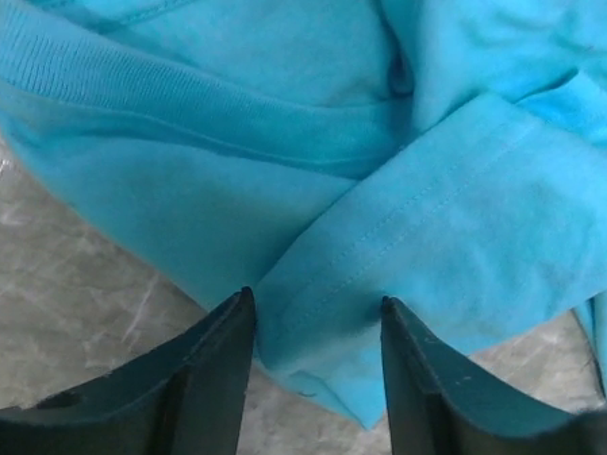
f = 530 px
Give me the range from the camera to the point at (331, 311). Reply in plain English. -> The distance between the lens and the point at (331, 311) is 0.150 metres.
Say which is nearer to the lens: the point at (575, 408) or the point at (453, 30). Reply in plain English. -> In this photo, of the point at (575, 408) and the point at (453, 30), the one closer to the camera is the point at (453, 30).
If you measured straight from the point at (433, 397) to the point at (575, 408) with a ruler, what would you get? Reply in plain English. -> A string stretched from the point at (433, 397) to the point at (575, 408) would measure 0.240 metres.
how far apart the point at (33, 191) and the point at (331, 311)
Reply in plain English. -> The actual distance between the point at (33, 191) and the point at (331, 311) is close to 0.086 metres.
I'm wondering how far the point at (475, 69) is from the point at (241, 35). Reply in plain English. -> A straight line from the point at (241, 35) to the point at (475, 69) would be 0.067 metres long.
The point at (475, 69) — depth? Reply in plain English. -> The distance from the camera to the point at (475, 69) is 0.152 metres.
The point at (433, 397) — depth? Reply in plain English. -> Seen from the camera, the point at (433, 397) lies at a depth of 0.077 metres.
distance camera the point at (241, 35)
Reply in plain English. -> As far as I can tell, the point at (241, 35) is 0.146 metres from the camera.
